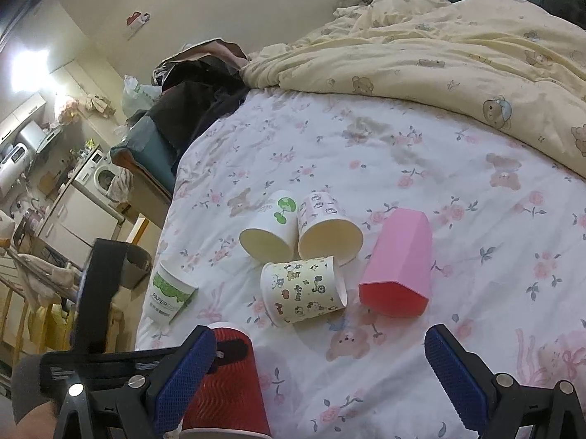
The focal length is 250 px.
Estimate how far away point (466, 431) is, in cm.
13.9
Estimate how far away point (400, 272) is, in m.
0.197
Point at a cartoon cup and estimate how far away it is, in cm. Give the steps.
Pixel: (299, 290)
Edges: (295, 261), (311, 317)
Apparent size = √((311 − 295)² + (317 − 261)²) = 58 px
Real size ≈ 5.7 cm
Depth = focal length × real size / apparent size = 250 × 5.7 / 58 = 24.6 cm
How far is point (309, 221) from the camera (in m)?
0.258
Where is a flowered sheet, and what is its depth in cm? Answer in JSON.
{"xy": [345, 435], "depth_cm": 17.9}
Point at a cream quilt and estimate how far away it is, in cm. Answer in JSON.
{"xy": [375, 54], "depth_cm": 41.6}
